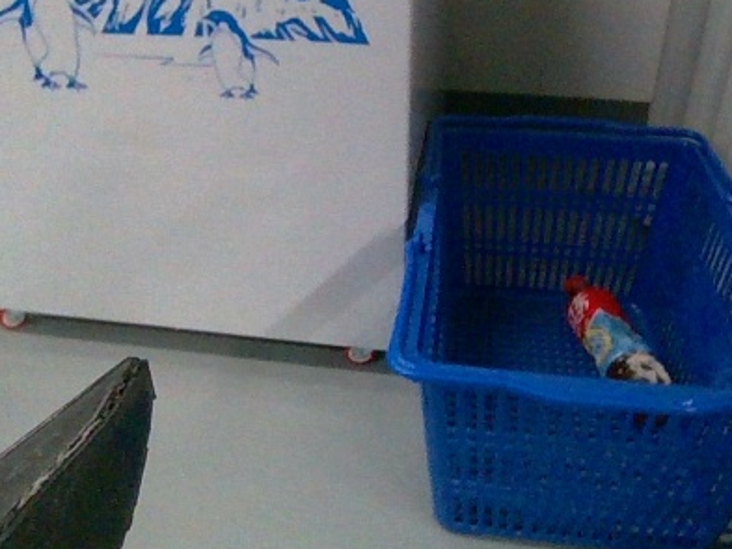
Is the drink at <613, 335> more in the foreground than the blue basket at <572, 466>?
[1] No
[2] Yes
[1] No
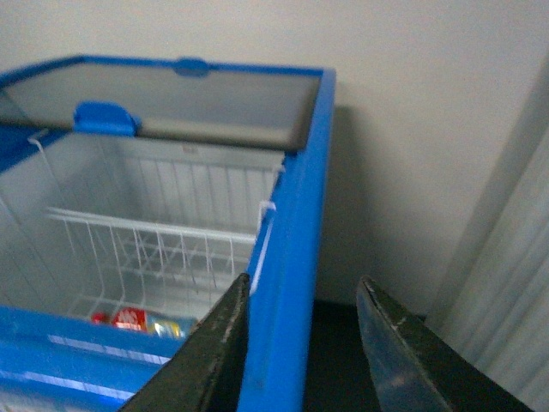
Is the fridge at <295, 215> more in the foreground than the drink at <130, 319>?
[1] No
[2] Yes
[2] Yes
